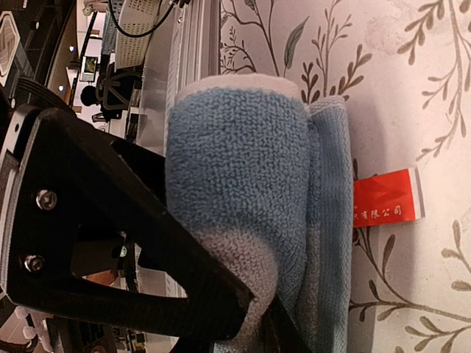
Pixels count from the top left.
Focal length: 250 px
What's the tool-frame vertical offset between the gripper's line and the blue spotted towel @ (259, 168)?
Up 6 cm
